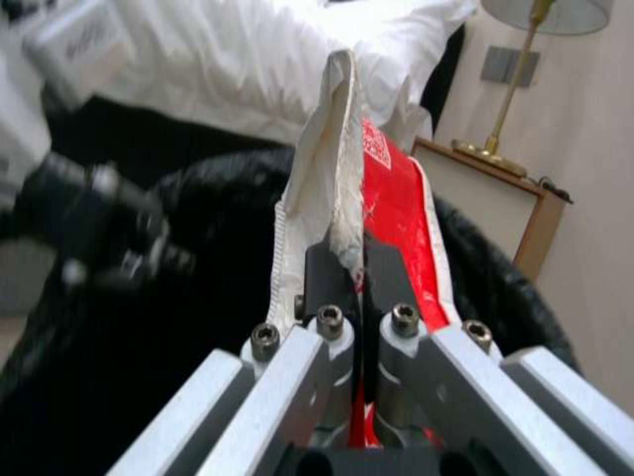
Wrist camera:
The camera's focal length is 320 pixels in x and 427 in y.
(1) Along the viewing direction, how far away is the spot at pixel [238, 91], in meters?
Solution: 0.634
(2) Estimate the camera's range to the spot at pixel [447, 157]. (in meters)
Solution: 0.963
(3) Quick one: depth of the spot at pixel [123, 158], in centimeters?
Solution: 58.4
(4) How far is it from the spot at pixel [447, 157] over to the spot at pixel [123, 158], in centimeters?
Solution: 84.0
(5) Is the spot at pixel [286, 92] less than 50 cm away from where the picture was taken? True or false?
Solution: false
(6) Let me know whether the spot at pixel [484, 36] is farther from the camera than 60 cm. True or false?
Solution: true
